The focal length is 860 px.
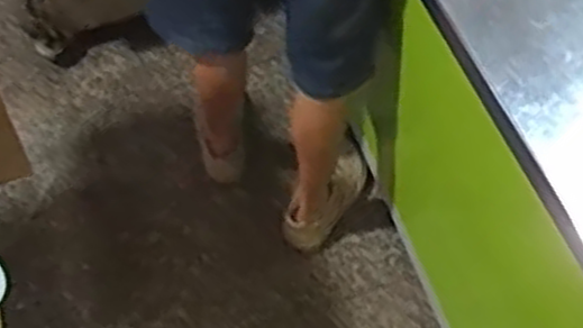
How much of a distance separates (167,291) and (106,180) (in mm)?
259

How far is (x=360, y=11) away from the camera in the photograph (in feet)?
4.084

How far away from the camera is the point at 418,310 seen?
1.631m

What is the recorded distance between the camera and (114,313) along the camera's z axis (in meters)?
1.565

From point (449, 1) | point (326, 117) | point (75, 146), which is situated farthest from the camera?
point (75, 146)

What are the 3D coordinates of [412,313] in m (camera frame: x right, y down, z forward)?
(0.226, 0.278, 1.633)

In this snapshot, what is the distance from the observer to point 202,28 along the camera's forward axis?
1.372 meters

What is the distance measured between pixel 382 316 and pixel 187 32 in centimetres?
65.3

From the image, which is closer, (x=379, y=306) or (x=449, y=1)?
(x=449, y=1)

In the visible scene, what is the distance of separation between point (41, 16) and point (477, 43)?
48.06 inches

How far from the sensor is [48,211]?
5.469ft

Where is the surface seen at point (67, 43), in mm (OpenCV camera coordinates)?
(-507, -274, 1938)

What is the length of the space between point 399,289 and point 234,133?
1.436 feet

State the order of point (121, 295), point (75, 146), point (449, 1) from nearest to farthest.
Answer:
point (449, 1), point (121, 295), point (75, 146)

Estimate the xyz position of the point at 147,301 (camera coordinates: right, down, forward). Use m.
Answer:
(-0.259, 0.247, 1.582)

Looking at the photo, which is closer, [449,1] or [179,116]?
[449,1]

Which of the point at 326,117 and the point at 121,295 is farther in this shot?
the point at 121,295

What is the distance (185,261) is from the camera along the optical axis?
5.364 ft

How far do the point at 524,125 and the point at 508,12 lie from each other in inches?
6.12

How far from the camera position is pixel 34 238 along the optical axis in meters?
1.529

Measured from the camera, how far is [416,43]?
177.8 cm

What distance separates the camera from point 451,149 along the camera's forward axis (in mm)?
1862

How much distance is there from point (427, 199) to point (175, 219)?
1.862ft
